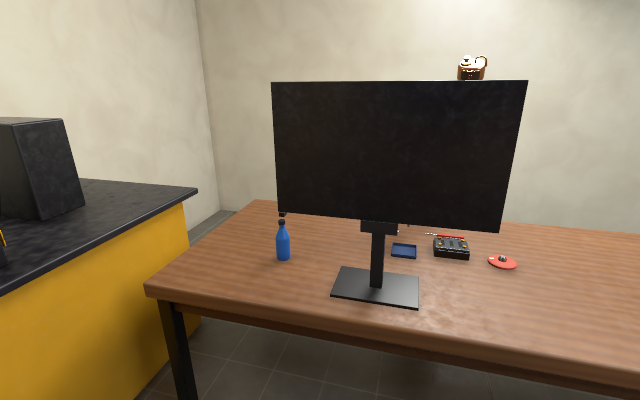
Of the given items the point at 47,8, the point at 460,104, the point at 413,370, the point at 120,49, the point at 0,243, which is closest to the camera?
the point at 460,104

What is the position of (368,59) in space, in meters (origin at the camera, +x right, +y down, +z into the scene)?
(0.481, -1.392, 3.285)

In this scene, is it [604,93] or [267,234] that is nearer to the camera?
[267,234]

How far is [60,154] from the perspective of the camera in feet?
5.230

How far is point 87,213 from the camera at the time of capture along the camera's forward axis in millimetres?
1668

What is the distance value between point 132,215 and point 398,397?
167.7cm

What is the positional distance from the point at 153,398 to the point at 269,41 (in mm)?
3240

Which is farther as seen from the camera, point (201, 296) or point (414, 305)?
point (201, 296)

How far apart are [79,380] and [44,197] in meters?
0.840

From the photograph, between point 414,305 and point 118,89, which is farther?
point 118,89

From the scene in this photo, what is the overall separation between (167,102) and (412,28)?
2.468 meters

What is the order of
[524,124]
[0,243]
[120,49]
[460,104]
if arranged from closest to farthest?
[460,104] → [0,243] → [120,49] → [524,124]

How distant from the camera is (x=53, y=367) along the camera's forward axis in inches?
52.89

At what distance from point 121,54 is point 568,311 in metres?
3.381

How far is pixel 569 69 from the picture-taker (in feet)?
9.454

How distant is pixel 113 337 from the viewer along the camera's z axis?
1617 mm

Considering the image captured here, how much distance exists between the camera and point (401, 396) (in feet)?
5.873

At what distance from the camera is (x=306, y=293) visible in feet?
4.402

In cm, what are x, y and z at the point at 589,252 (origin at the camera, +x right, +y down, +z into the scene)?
(132.5, 25.8, 163.0)

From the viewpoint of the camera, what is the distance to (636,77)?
277.8 cm

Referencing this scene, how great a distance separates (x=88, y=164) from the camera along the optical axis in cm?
253.8

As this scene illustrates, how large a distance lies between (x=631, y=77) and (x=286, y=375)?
3.585 m

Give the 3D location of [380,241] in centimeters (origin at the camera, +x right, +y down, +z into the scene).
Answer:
(23.2, 15.9, 127.2)
